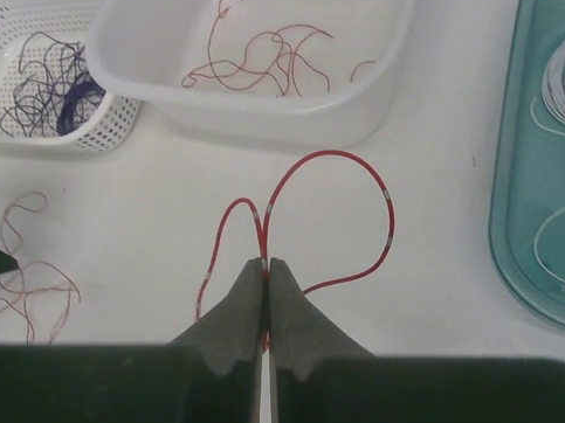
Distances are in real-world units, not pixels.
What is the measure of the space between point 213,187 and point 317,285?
0.181 m

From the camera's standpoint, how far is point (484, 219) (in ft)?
1.540

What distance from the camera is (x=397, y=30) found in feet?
1.317

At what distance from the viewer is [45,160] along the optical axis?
0.661m

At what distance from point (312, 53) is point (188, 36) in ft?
0.591

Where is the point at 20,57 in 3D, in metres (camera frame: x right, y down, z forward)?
(-0.434, -0.255, 0.743)

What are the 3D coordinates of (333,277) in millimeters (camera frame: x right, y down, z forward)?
(55, 71, 492)

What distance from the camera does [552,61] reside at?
49.0 cm

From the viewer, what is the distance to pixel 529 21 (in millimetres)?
441

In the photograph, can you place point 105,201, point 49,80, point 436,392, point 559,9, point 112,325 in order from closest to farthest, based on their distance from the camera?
point 436,392, point 559,9, point 112,325, point 105,201, point 49,80

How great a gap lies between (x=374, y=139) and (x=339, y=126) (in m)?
0.094

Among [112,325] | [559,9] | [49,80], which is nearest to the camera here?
[559,9]

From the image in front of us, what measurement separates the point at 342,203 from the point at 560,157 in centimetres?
22.3

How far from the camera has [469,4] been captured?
0.551 metres

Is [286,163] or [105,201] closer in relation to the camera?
[286,163]

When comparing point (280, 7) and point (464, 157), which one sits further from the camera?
point (280, 7)

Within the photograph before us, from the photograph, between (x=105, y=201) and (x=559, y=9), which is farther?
(x=105, y=201)

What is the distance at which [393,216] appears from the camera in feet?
1.621

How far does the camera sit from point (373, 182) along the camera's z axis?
1.684 ft

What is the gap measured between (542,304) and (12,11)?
80.6 centimetres

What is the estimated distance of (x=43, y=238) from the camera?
0.617 metres

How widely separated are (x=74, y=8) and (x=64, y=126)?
0.174m

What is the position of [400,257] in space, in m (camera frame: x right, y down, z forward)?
(0.123, 0.048, 0.479)
